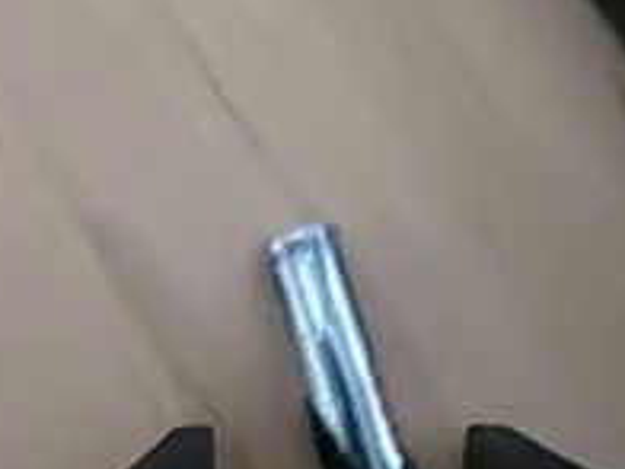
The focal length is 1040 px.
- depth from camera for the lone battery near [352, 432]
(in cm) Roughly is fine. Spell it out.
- eleven centimetres
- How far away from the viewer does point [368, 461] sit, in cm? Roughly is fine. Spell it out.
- eleven centimetres
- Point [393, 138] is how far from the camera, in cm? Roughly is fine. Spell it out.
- twelve centimetres
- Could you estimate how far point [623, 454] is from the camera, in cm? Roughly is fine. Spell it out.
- eleven centimetres
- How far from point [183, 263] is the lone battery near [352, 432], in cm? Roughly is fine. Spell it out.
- three centimetres
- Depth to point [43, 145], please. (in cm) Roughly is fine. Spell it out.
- twelve centimetres
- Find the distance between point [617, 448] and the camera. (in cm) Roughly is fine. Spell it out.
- eleven centimetres
